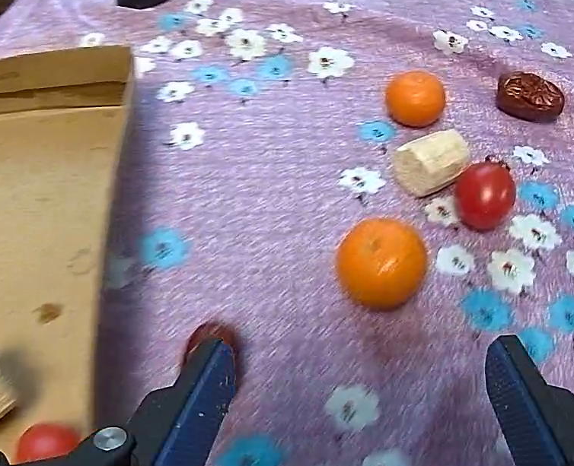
Q: Which would the camera see as farther away: the cardboard tray or point column 93, row 445? Don't guess: give unknown if it isn't shown.
A: cardboard tray
Q: Is the tomato at pixel column 486, row 195 at less than 7.9 cm from the camera? Don't guess: give unknown if it isn't shown.
A: no
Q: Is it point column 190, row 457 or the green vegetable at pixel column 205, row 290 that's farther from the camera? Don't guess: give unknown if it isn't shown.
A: unknown
